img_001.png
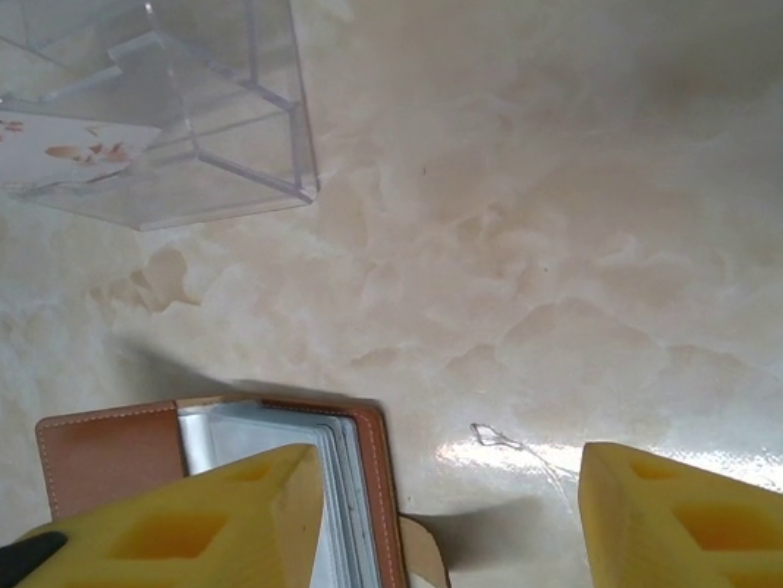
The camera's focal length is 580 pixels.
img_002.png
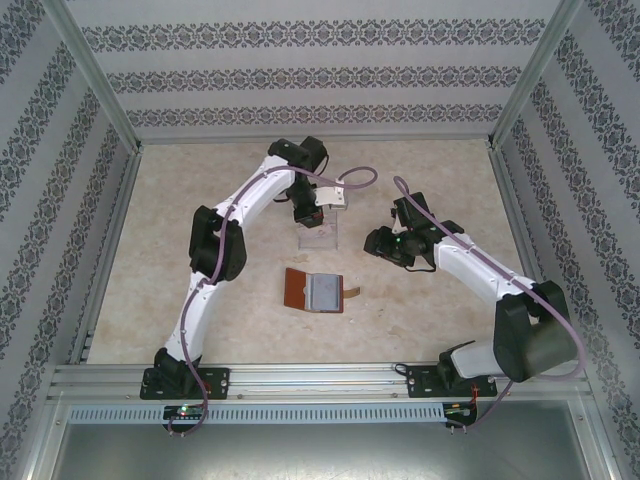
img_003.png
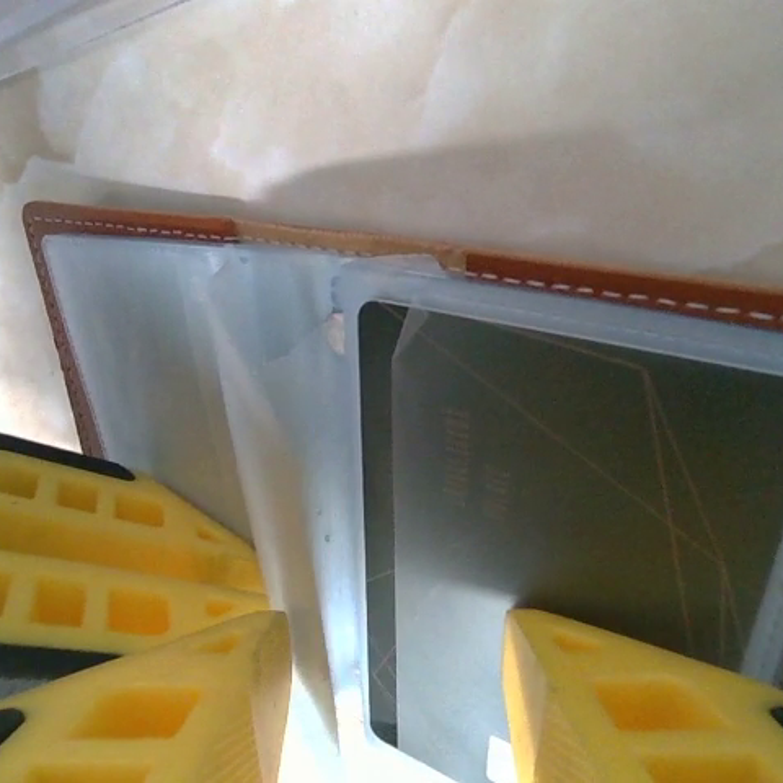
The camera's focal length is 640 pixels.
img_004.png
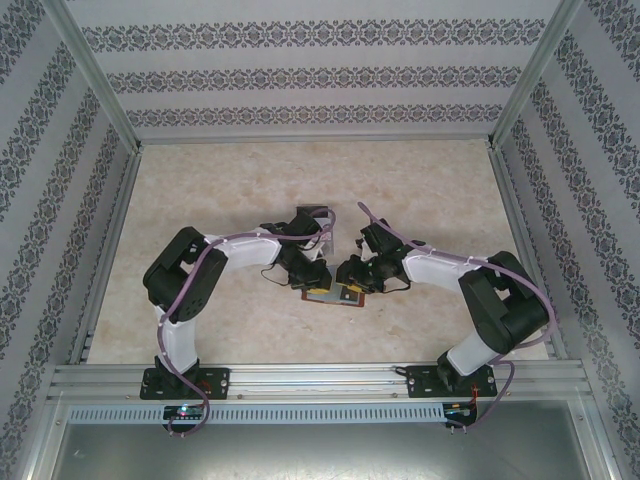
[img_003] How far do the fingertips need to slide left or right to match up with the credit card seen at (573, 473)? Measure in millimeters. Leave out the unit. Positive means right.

22

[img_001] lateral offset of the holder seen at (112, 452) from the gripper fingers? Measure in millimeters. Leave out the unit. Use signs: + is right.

-139

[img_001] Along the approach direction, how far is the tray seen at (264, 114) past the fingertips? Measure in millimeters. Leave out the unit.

141

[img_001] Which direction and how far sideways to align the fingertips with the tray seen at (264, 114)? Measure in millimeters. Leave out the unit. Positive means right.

-66

